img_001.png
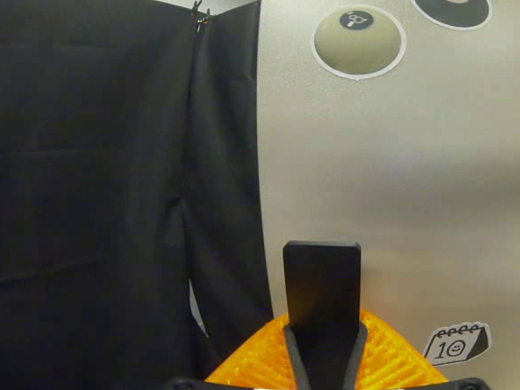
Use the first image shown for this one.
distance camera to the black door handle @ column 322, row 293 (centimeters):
10
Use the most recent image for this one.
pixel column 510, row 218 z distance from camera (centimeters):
9
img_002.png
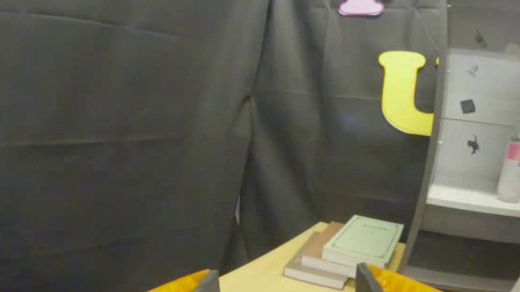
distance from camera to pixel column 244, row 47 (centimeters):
112
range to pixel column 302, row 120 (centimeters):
113
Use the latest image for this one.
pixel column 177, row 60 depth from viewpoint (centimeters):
94
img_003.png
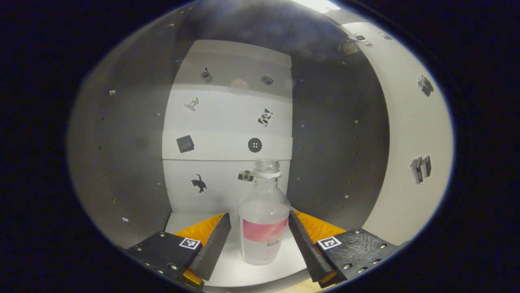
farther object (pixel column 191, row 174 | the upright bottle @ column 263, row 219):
pixel column 191, row 174
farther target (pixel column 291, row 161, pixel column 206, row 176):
pixel column 291, row 161
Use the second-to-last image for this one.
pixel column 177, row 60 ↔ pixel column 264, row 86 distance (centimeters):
39
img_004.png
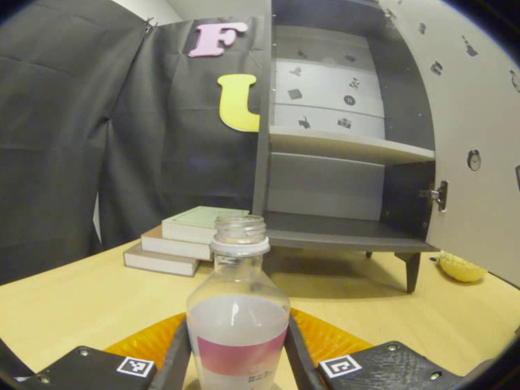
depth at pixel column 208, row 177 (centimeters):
84
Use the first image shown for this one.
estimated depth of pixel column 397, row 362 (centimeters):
7
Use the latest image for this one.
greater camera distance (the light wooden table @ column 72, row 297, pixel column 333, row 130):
pixel column 333, row 130
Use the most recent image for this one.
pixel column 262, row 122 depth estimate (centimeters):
34
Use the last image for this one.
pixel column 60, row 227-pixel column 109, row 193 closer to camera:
pixel column 60, row 227
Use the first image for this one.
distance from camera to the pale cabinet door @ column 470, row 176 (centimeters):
10
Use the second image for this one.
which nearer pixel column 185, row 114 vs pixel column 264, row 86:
pixel column 185, row 114
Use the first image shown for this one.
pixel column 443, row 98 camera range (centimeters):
10
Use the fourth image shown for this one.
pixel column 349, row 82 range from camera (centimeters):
64
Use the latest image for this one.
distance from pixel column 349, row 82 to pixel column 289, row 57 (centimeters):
24
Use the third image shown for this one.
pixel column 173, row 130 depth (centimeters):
27
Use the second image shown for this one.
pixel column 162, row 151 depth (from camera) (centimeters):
97
